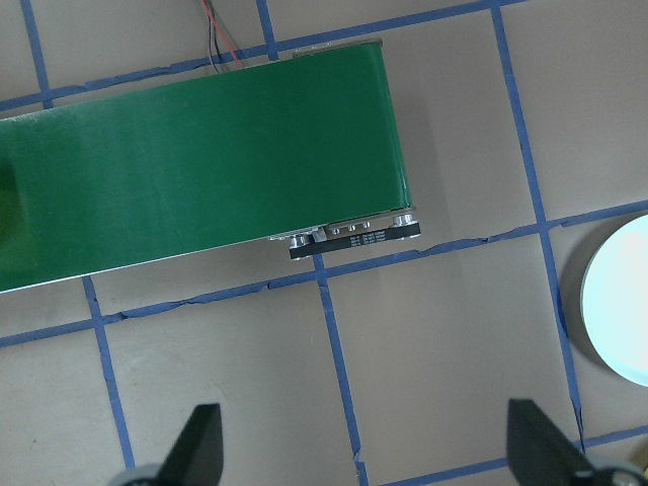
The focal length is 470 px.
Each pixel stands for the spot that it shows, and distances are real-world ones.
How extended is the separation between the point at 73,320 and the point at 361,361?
308mm

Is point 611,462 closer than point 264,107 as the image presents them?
No

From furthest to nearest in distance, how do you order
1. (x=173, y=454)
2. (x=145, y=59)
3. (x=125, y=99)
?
(x=145, y=59)
(x=125, y=99)
(x=173, y=454)

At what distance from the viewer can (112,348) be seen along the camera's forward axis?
494 mm

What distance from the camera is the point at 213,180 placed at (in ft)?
1.368

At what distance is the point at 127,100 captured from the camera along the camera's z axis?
414 mm

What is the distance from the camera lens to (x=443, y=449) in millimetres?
505

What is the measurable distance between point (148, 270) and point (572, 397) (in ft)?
1.553

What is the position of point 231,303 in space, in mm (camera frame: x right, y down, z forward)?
(-102, 65, 495)

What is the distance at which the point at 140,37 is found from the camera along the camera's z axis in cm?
47.9

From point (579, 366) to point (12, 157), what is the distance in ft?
1.955

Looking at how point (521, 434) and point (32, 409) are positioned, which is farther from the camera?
point (32, 409)

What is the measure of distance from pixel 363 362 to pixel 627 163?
0.352 meters

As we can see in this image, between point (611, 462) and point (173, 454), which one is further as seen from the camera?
point (611, 462)

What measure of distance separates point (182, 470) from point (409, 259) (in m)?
0.406

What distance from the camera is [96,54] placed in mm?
479

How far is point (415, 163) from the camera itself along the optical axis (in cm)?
49.2

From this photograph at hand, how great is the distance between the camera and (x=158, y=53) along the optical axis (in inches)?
18.92

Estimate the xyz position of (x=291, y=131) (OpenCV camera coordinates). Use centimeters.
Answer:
(-3.3, -9.9, 41.8)

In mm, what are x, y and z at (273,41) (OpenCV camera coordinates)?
(-56, -208, 483)

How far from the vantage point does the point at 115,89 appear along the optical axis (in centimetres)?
48.2

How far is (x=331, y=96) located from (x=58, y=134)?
0.244m

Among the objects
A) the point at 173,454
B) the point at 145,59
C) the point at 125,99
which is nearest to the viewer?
the point at 173,454
